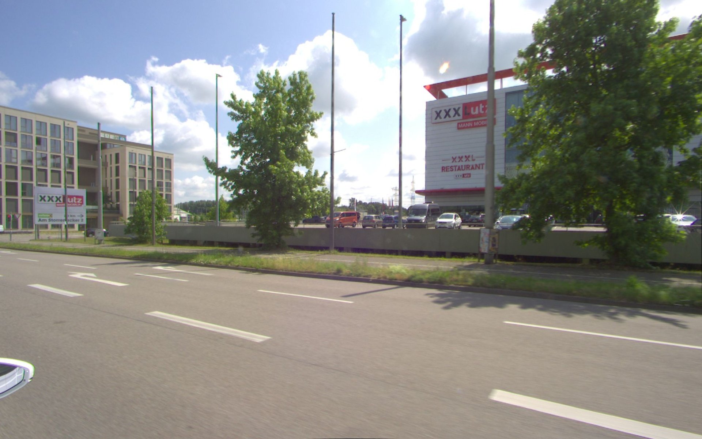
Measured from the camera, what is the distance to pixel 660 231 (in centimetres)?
1143

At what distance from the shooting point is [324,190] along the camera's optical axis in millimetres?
20001

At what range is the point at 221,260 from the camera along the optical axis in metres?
14.7

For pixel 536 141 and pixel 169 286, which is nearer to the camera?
pixel 169 286

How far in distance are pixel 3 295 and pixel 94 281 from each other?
2.21m

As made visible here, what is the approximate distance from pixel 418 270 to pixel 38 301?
908 centimetres

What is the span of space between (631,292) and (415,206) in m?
28.2

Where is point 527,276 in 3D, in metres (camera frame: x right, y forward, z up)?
(5.11, 10.44, -1.40)

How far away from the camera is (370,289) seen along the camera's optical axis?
9.28m

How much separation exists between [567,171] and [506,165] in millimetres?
62252

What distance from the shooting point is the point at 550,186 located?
38.2 ft

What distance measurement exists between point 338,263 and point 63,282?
799cm

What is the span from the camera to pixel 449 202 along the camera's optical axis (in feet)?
241

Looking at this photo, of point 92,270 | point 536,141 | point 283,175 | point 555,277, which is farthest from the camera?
point 283,175

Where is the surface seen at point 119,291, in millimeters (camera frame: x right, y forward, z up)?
(-5610, 8664, -1510)

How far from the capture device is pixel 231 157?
2067 cm

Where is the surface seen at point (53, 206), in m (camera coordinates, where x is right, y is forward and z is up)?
(-35.64, 42.94, 2.30)

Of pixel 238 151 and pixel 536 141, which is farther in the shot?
pixel 238 151

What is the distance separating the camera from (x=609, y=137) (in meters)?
11.3

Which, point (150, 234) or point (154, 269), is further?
point (150, 234)

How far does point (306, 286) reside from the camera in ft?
31.6

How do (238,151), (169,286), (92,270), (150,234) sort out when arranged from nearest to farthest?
(169,286)
(92,270)
(238,151)
(150,234)

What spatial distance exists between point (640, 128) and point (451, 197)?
6328cm
